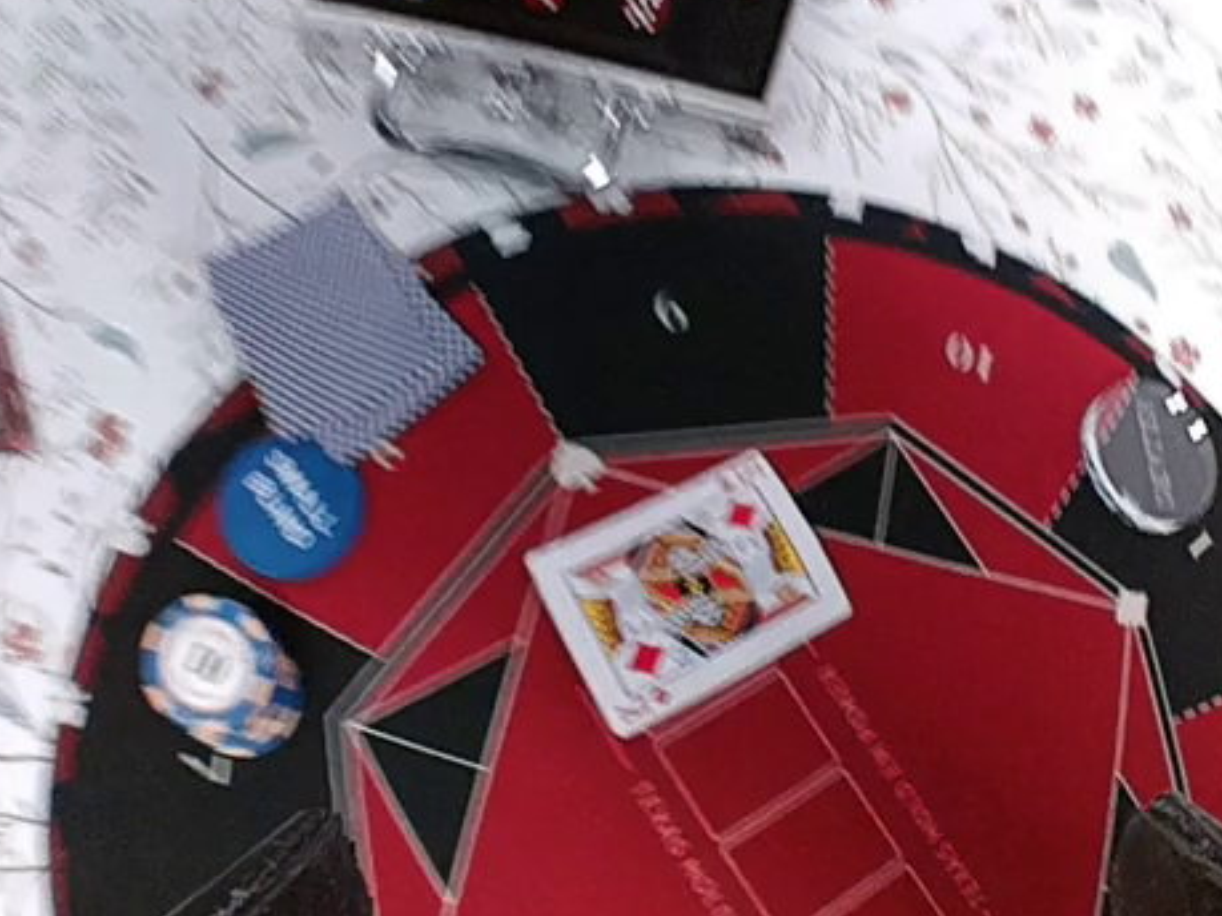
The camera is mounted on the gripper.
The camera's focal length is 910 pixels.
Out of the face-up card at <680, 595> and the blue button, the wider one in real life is the face-up card.
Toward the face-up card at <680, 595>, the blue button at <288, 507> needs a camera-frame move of 123 millimetres right, 27 millimetres down and 15 millimetres forward.
